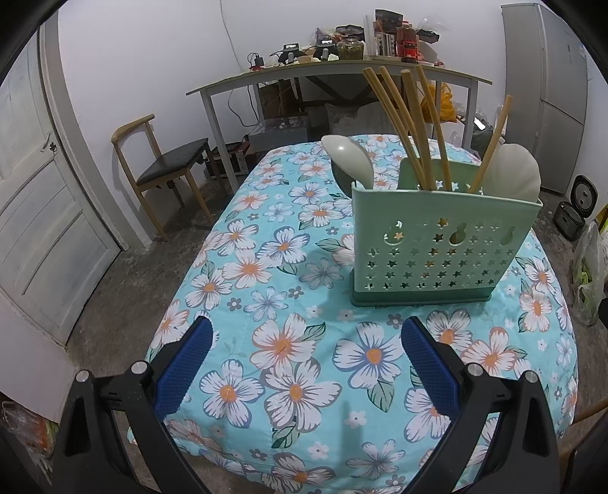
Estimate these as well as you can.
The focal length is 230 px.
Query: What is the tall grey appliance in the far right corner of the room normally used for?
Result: Keeping food cold
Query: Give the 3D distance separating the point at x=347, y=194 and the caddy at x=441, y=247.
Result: 3.7 inches
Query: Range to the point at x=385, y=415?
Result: 6.3 inches
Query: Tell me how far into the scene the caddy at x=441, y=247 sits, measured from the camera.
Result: 6.9 inches
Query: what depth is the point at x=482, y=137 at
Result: 49.5 inches
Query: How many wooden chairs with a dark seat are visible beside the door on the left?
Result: One
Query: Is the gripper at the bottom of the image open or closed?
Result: Open
